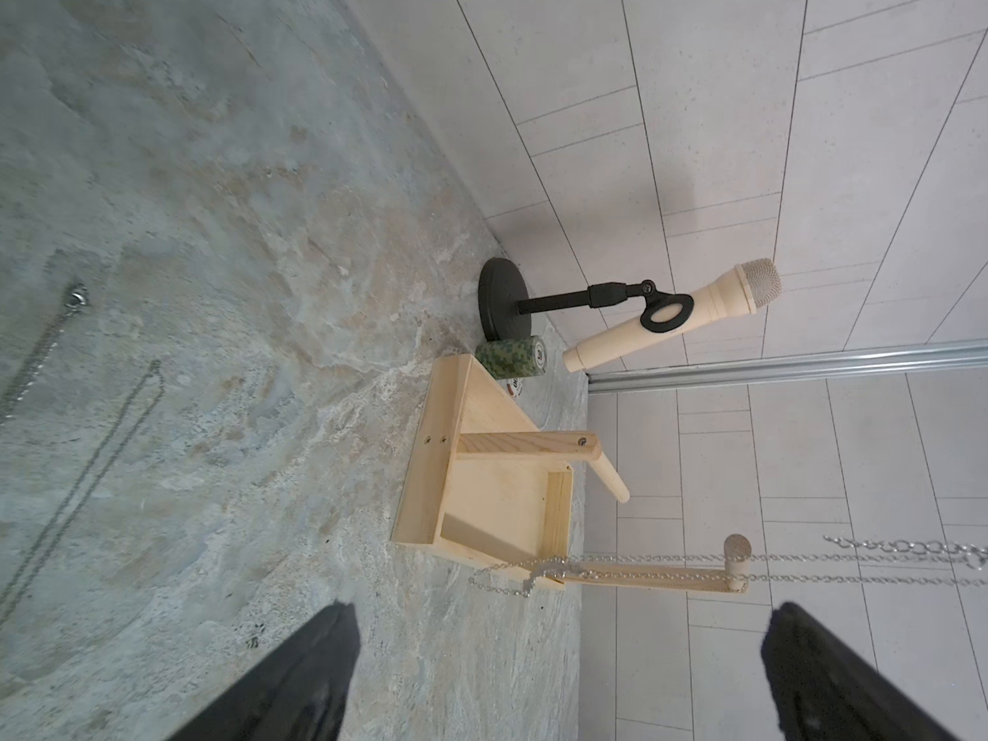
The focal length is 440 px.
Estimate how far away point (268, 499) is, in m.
0.23
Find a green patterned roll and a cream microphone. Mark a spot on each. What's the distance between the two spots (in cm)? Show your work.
Green patterned roll: pixel (510, 357), depth: about 43.4 cm
Cream microphone: pixel (745, 289), depth: about 41.5 cm
Difference across the image: about 23.3 cm
Depth difference = 43.4 - 41.5 = 1.9 cm
Total distance = sqrt(difference across the image^2 + depth difference^2) = sqrt(23.3^2 + 1.9^2) = 23.4 cm
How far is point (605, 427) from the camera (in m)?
0.87
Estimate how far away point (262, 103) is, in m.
0.24
